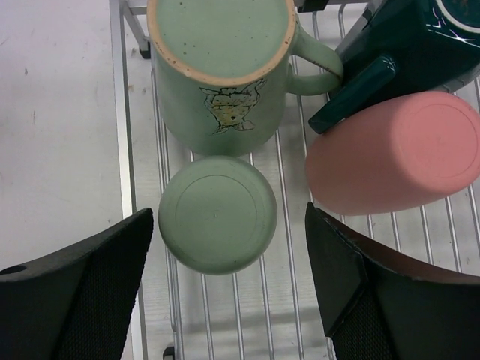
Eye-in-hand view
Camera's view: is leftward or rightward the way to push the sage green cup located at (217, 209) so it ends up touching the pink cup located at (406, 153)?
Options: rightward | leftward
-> rightward
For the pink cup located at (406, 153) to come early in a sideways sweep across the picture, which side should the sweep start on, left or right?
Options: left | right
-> right
